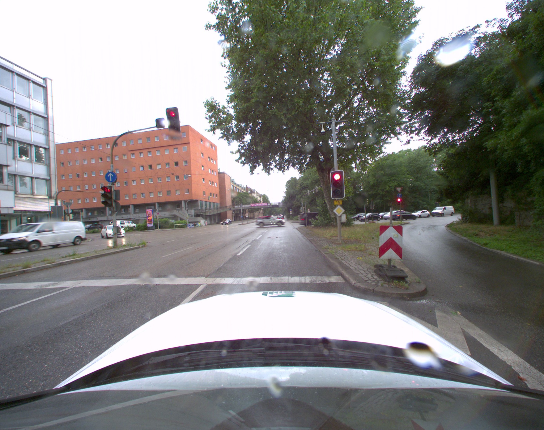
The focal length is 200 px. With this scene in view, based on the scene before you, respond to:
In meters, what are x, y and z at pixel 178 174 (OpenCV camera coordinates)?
(-27.29, -10.90, 57.03)

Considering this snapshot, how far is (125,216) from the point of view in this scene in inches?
2345

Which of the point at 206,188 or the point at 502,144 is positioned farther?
the point at 206,188

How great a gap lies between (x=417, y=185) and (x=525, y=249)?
62.2m

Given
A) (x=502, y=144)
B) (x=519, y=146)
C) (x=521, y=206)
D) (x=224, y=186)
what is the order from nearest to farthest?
1. (x=502, y=144)
2. (x=519, y=146)
3. (x=521, y=206)
4. (x=224, y=186)

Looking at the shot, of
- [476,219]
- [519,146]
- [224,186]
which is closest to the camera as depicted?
[519,146]

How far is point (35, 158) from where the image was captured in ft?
73.5

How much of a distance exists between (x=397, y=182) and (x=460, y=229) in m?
42.2

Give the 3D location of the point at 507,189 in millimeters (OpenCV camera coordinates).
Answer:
(16567, -1740, 14533)

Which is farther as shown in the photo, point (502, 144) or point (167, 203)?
point (167, 203)

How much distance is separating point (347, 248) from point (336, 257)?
170 cm

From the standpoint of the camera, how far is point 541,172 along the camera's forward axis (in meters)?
8.77

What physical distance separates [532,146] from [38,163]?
124ft

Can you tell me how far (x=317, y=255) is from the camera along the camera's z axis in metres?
7.56

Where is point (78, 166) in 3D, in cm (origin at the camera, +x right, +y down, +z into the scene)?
(-6069, -1439, 6248)

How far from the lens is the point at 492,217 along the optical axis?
17.4 m

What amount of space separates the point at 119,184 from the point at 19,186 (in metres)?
44.4

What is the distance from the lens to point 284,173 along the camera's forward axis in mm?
28139

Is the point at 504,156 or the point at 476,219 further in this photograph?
the point at 476,219

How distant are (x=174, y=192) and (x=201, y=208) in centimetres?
914

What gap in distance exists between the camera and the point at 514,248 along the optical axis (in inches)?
334

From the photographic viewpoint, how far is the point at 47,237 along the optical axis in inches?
558

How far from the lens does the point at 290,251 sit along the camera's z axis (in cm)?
856
